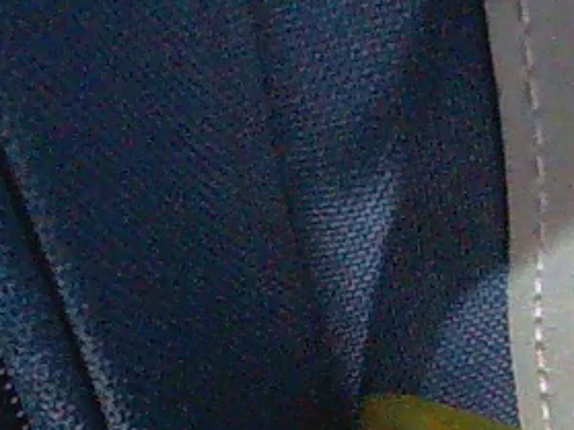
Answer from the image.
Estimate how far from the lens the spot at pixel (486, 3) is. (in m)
Approximately 0.097 m.

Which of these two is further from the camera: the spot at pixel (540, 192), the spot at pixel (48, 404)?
The spot at pixel (540, 192) is further away.

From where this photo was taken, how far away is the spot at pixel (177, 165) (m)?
About 0.082 m.

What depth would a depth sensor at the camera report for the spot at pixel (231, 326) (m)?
Maybe 0.090 m.

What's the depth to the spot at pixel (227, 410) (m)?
Somewhere near 0.093 m.

